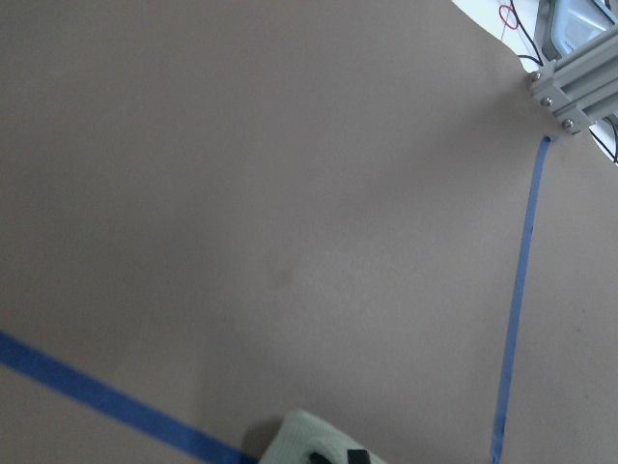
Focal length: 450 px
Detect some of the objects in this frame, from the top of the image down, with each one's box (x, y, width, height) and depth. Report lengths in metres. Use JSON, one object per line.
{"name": "blue tape", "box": [491, 136, 60, 328], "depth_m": 0.292}
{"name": "blue tape", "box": [0, 332, 257, 132], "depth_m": 0.179}

